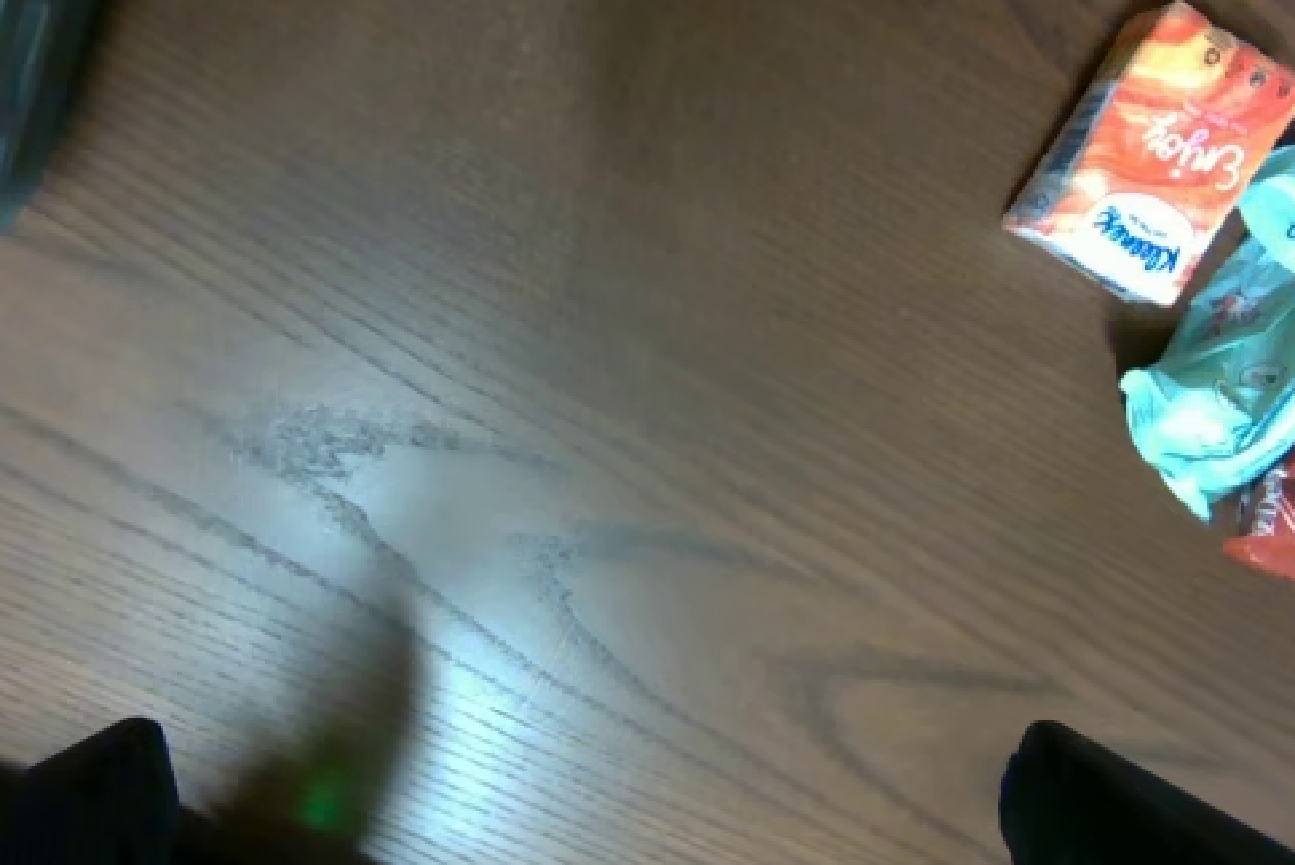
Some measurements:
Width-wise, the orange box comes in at 54 millimeters.
